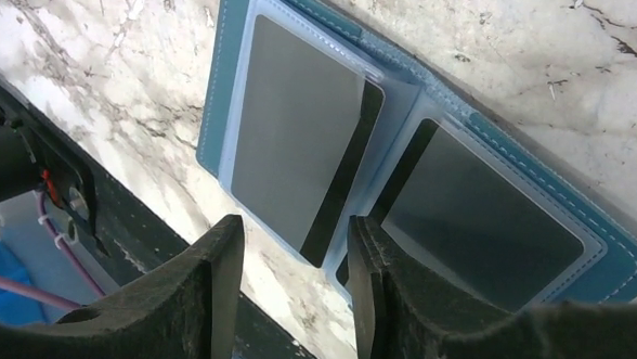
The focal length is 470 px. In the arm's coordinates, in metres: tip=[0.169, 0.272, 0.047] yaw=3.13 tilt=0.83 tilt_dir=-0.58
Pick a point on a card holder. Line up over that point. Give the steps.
Card holder: at (230, 43)
Going straight down, the gripper lands at: (336, 200)
Offset right in the image ≈ -0.055 m
Offset up in the image ≈ 0.044 m
Image right, in the arm's axes = (cos(yaw), sin(yaw)) = (cos(3.13), sin(3.13)) = (-1.000, 0.012)
Image up, in the arm's axes = (-sin(yaw), cos(yaw)) = (-0.012, -1.000)
Move = offset right × image right + offset up × image up = -0.055 × (-1.000, 0.012) + 0.044 × (-0.012, -1.000) = (0.054, -0.045) m
Target = tip + move = (0.169, 0.272) + (0.054, -0.045) = (0.223, 0.227) m
Distance to move = √(0.054² + (-0.045)²) = 0.070 m
Lined up before the move (within 0.02 m)? 0.070 ≥ 0.02, so no
